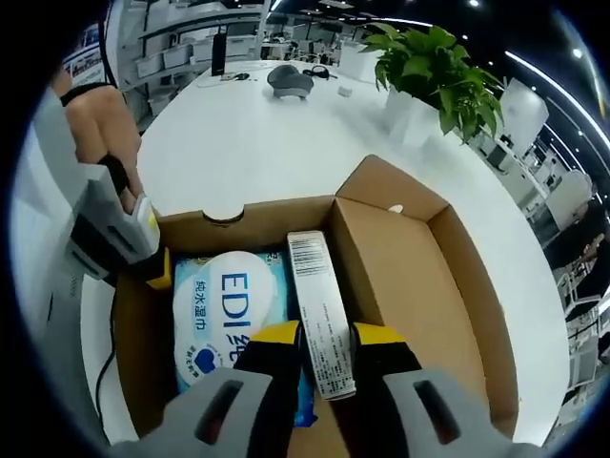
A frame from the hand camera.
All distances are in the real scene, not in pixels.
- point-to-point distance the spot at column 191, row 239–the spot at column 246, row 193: 5.4 inches
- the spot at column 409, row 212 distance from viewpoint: 7.3 inches
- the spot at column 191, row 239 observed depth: 4.6 inches
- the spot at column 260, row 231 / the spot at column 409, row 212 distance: 5.5 inches
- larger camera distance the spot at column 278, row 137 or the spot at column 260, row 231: The spot at column 278, row 137
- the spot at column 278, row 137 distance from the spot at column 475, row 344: 16.6 inches
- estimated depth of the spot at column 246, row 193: 9.5 inches
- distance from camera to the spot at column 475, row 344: 5.4 inches
